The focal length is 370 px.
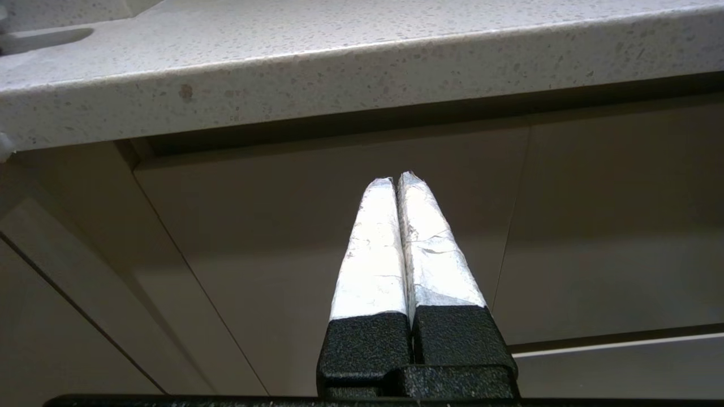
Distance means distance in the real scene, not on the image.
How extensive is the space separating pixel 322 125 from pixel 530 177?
6.74 inches

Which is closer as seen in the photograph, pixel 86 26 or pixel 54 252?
pixel 54 252

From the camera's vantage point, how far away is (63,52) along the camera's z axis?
0.266 meters

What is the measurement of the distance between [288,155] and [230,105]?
0.183ft

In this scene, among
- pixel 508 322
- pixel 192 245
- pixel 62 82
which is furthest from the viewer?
pixel 508 322

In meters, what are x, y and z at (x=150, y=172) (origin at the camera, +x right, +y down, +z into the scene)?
(-0.157, -0.026, 0.271)

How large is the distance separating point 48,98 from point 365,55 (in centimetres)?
18.9

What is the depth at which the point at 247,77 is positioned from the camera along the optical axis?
0.704ft

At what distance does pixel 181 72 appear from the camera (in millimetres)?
211

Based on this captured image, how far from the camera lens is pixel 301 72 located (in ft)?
0.701

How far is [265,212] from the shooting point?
0.988 feet

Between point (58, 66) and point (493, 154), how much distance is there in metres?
0.305

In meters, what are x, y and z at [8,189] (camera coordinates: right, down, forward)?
(-0.230, -0.012, 0.236)

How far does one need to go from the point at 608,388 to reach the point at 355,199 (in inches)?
20.64

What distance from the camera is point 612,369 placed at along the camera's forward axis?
0.510 m

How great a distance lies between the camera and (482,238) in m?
0.338

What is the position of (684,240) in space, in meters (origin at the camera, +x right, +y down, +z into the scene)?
(0.312, 0.032, 0.353)

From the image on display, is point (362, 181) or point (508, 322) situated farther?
point (508, 322)

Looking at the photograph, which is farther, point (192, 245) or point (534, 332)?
point (534, 332)

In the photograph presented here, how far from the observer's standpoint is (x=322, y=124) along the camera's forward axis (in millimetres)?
268

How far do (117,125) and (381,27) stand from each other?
17.6 centimetres

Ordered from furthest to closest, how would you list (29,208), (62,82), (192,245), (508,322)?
1. (508,322)
2. (192,245)
3. (29,208)
4. (62,82)

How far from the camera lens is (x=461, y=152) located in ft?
0.908
